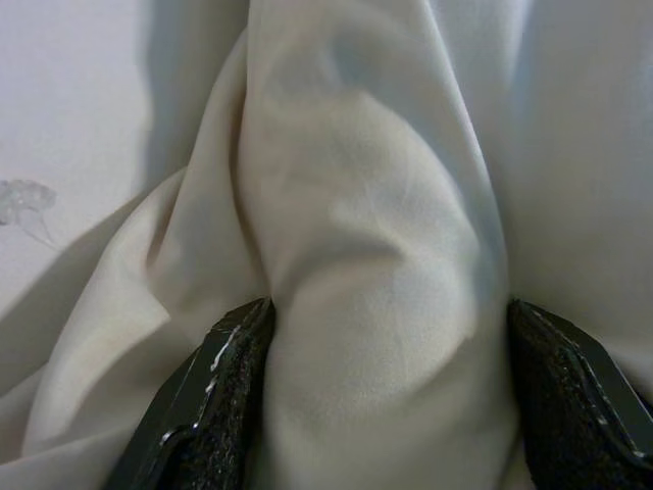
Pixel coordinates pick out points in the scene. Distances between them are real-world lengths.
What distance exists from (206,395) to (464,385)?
5.2cm

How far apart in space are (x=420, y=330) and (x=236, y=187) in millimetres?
61

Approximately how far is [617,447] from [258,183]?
0.089 metres

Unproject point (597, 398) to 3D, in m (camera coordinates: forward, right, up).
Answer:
(0.070, 0.044, -0.025)

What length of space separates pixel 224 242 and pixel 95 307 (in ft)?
0.112

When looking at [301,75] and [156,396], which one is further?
[301,75]

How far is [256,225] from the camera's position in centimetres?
10.7

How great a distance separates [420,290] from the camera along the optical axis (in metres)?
0.086

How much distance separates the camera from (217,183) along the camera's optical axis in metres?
0.113

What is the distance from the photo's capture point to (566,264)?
102 millimetres

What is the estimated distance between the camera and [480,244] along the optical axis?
8.3 centimetres

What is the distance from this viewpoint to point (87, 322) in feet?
0.313

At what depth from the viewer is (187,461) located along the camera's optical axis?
0.066m

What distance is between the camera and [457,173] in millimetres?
89

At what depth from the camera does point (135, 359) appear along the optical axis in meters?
0.100

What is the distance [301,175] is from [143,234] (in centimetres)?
4.8

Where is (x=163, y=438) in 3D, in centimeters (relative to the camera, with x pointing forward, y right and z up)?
(6.6, -2.7, -3.0)

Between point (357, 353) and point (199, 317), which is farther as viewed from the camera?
point (199, 317)

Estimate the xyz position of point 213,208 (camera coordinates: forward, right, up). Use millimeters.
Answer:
(113, -32, 10)

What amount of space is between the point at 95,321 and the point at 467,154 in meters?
0.092
